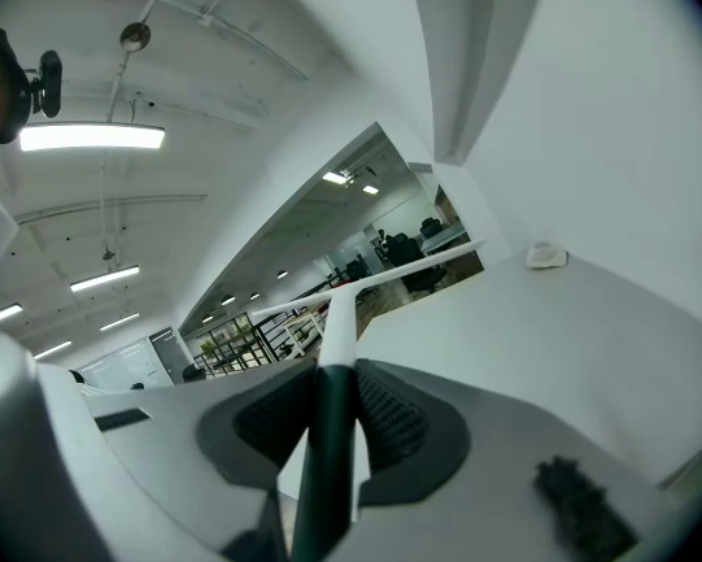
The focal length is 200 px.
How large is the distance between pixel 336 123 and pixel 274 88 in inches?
41.58

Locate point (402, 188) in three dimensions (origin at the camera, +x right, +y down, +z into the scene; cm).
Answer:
(150.8, -259.6, 513.6)

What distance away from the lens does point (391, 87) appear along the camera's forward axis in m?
0.87

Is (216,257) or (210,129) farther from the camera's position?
(216,257)

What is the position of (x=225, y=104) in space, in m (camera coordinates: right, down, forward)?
(-1.373, -1.929, 1.407)

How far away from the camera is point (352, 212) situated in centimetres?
550.4

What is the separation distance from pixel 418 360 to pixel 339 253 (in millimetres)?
5274

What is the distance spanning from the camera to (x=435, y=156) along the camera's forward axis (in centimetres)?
120.4

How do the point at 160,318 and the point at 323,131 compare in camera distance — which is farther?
the point at 160,318

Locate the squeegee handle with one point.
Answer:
[325,448]

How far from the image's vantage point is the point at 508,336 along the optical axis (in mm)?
444

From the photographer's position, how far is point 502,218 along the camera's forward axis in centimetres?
107.3

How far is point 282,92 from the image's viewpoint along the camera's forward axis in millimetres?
1637

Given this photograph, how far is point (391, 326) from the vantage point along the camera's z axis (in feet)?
3.26

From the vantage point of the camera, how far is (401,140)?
55.34 inches

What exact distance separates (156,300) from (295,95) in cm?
650.9

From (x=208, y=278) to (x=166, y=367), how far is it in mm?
3910

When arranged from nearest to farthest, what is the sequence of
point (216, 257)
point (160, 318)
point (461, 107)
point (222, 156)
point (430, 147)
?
point (461, 107) < point (430, 147) < point (222, 156) < point (216, 257) < point (160, 318)
